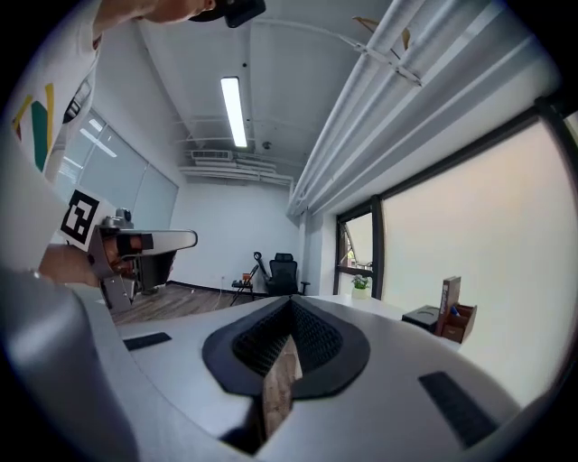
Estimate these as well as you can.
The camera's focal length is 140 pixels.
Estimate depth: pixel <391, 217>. 1.227 metres
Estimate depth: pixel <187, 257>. 2.658 metres
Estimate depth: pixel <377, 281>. 1.192 metres
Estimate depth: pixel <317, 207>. 2.525 metres
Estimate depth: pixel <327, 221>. 2.212 metres
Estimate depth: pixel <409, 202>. 1.022 metres
